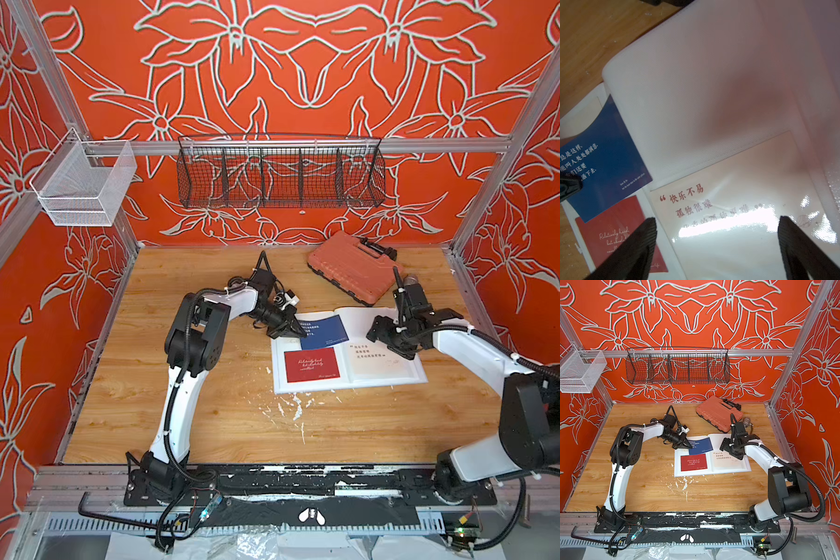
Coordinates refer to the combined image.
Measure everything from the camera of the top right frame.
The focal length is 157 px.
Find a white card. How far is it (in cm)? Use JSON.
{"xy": [728, 179], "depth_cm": 14.4}
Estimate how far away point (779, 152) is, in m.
0.131
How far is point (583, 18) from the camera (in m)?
0.189
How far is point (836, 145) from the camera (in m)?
0.123
